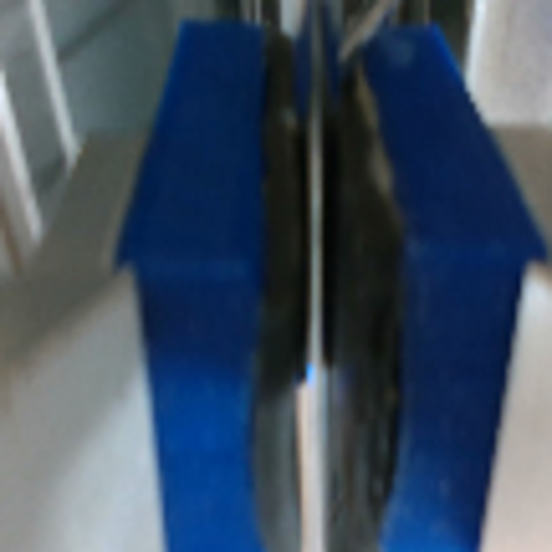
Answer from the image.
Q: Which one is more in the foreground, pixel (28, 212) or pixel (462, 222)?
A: pixel (462, 222)
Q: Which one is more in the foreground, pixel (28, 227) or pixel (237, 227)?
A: pixel (237, 227)
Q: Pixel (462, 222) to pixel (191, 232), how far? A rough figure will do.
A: 3cm
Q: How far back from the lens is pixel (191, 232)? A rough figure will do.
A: 6cm
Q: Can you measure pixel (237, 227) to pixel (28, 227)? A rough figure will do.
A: 7cm
